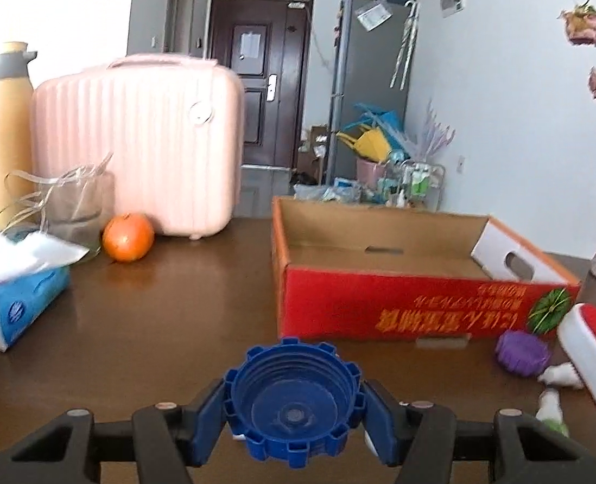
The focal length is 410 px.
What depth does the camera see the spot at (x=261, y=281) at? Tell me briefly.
About 45.8 centimetres.

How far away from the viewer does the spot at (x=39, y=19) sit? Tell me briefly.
Somewhere near 216.3 centimetres.

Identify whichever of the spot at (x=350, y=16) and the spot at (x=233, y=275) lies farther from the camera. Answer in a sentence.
The spot at (x=350, y=16) is further away.

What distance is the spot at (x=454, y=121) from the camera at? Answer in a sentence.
I'd say 198.8 centimetres.

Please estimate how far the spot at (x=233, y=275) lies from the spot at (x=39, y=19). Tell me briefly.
Around 298.6 centimetres, point to point.

